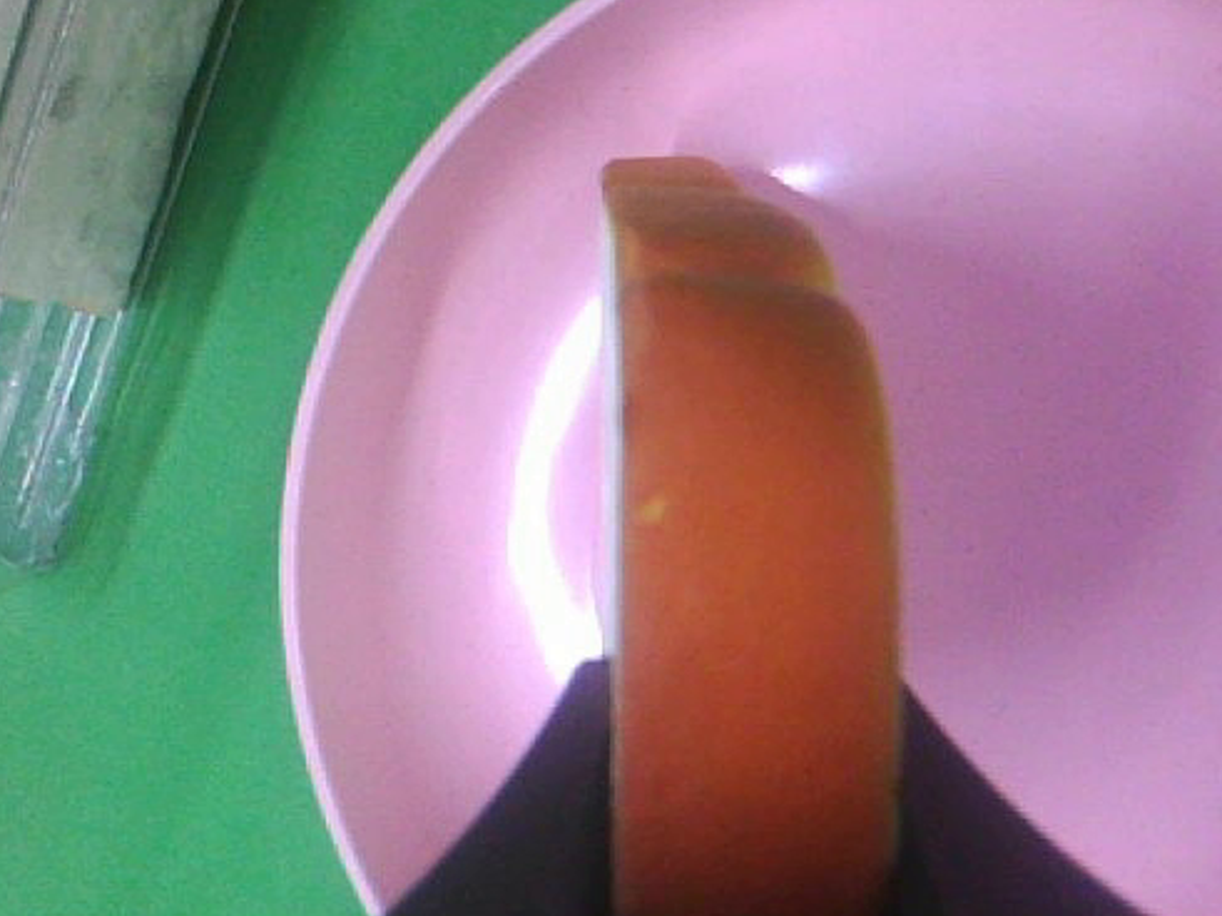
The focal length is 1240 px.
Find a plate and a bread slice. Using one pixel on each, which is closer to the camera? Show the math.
Plate: at (1143, 177), depth ≈ 19.1 cm
Bread slice: at (757, 658), depth ≈ 7.2 cm
Comparison: 7.2 < 19.1
Closer: bread slice
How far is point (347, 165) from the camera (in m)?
0.237
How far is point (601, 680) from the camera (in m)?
0.110
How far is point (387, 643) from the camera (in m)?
0.218
